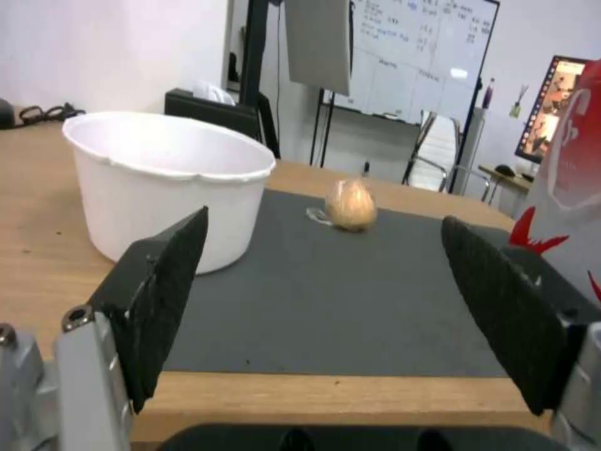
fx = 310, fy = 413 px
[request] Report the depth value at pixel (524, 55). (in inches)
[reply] 119 inches
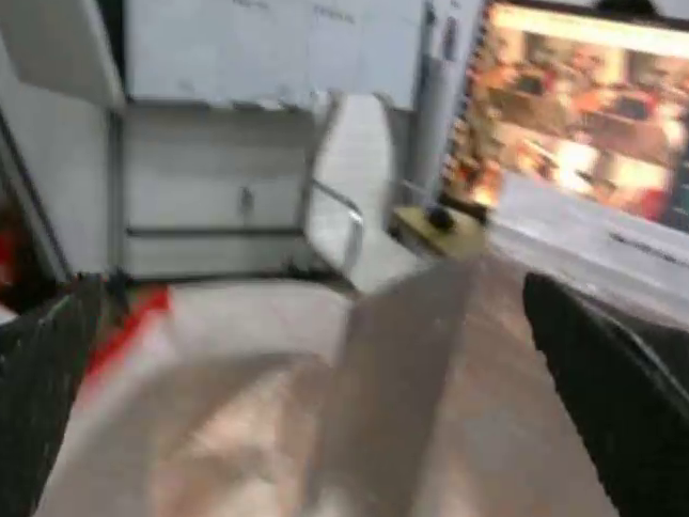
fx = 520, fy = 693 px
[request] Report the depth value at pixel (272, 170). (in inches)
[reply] 118 inches
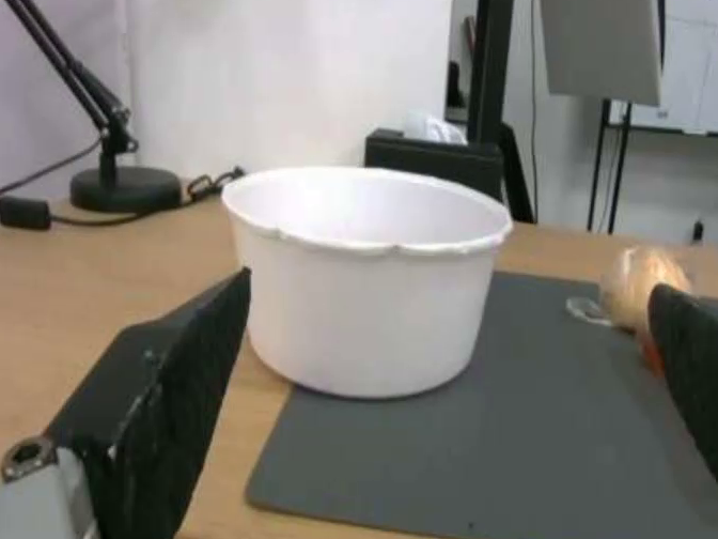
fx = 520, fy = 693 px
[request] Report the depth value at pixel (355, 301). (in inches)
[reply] 14 inches
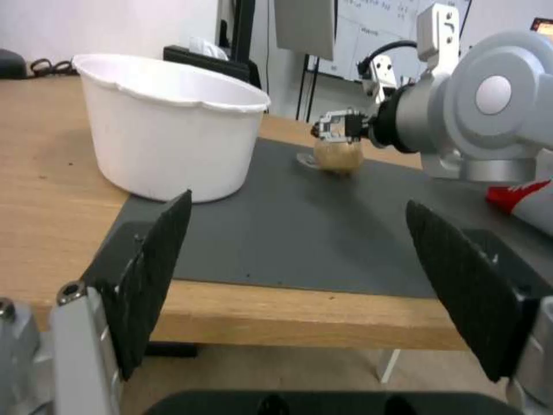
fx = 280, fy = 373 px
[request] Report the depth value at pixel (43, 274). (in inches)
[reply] 8 inches
